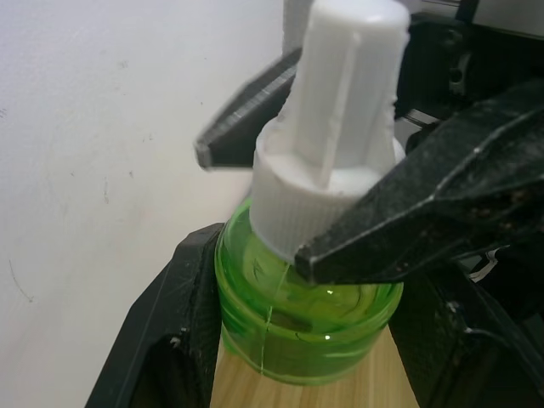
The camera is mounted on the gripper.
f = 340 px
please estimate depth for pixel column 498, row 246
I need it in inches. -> 2.7
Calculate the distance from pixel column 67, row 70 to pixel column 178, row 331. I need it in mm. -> 282
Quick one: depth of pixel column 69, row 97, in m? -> 0.270
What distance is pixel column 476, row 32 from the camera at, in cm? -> 9.2
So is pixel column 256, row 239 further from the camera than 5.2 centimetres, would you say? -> yes
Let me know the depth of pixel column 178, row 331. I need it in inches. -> 2.3
